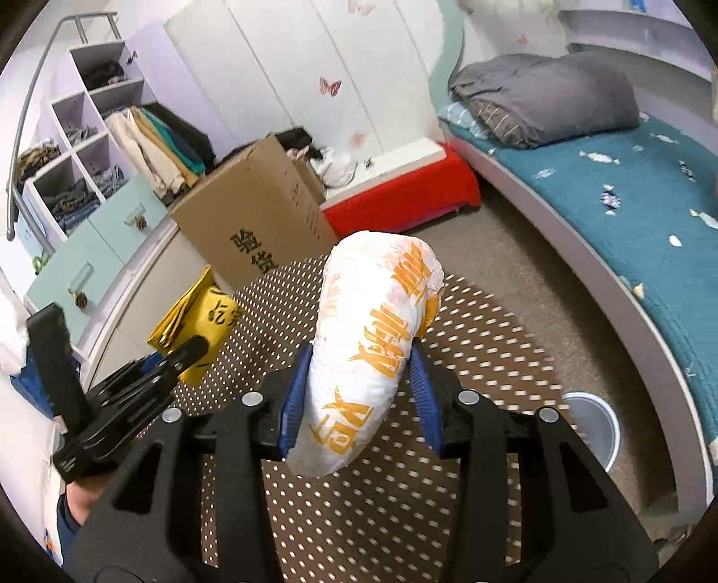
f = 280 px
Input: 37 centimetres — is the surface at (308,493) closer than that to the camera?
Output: Yep.
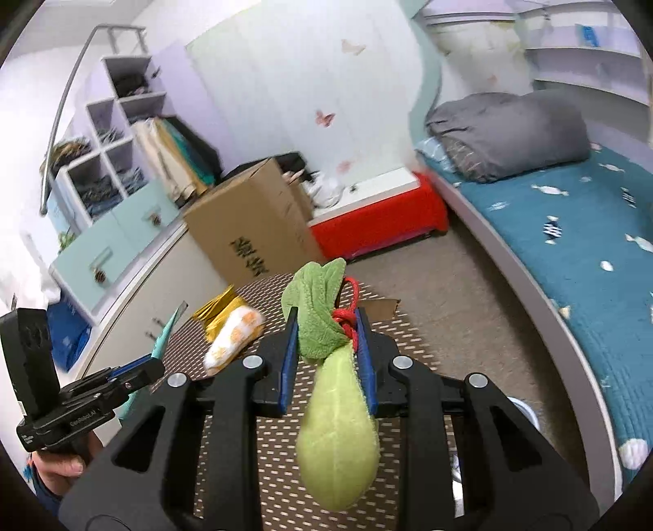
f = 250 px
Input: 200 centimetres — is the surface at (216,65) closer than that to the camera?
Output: Yep.
